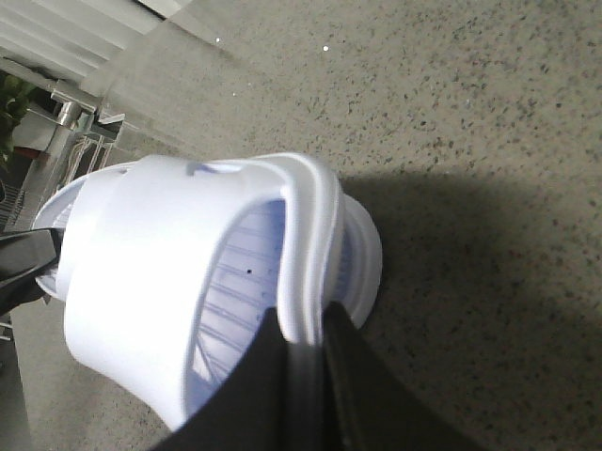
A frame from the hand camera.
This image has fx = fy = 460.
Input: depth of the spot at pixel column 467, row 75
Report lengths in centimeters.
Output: Roughly 22 centimeters from the viewpoint.
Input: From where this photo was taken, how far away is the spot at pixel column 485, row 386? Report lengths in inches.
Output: About 6 inches.
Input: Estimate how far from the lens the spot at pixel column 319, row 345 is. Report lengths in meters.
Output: About 0.09 meters from the camera.
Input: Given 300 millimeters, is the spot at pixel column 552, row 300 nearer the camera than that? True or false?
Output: true
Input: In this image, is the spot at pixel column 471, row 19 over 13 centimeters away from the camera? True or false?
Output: true
